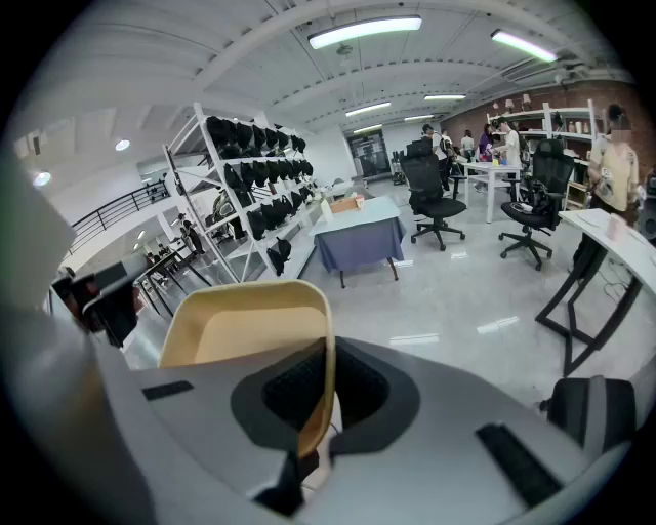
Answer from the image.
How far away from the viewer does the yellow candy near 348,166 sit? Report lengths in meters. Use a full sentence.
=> I'd need a view that shows the yellow candy, and this one doesn't.
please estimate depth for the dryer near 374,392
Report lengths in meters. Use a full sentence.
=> I can't find the dryer in this picture.
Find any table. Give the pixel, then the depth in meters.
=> 359,228, 1.16 metres
